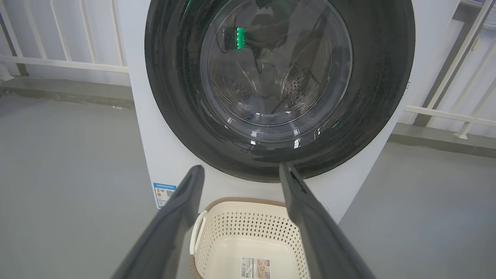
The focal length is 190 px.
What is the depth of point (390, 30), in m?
0.292
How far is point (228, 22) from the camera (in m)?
0.347
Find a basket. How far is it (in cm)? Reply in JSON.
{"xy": [248, 228], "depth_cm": 54.6}
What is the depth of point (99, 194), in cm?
62.2
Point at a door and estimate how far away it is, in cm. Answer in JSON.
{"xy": [379, 77], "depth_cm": 33.1}
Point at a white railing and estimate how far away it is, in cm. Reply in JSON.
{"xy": [62, 64], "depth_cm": 104.7}
